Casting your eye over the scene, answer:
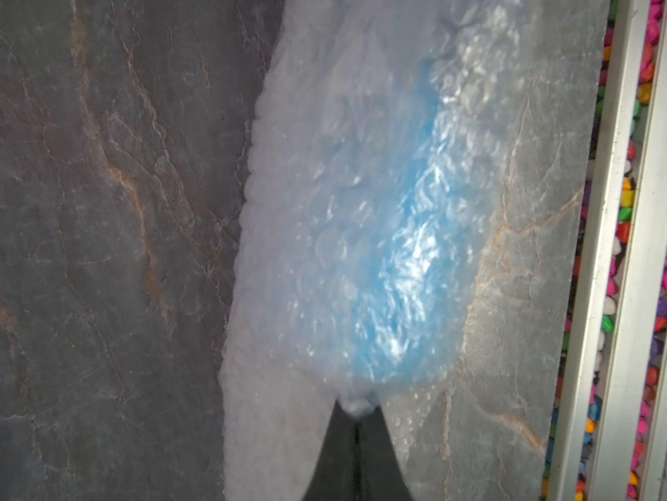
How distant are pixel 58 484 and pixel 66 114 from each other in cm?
21.8

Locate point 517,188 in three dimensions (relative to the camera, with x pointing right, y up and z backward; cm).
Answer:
(10.3, 3.2, -15.0)

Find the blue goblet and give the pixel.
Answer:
(402, 269)

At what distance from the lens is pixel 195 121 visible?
166 millimetres

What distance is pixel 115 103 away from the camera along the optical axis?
17.0 centimetres

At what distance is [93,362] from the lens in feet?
0.61

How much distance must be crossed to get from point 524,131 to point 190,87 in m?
0.19

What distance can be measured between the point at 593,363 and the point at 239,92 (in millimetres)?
254

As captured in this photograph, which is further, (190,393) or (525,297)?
(190,393)

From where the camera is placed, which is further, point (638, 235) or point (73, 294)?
point (73, 294)

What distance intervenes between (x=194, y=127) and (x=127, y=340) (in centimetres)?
12.8

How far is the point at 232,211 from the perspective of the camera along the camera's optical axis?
168 mm

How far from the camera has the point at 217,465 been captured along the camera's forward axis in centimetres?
18.2

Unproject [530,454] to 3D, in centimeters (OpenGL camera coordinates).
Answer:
(11.8, -11.3, -16.1)

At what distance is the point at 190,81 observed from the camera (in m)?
0.17

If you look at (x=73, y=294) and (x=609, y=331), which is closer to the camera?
(x=609, y=331)

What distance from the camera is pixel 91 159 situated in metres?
0.17

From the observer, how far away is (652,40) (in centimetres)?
14.3
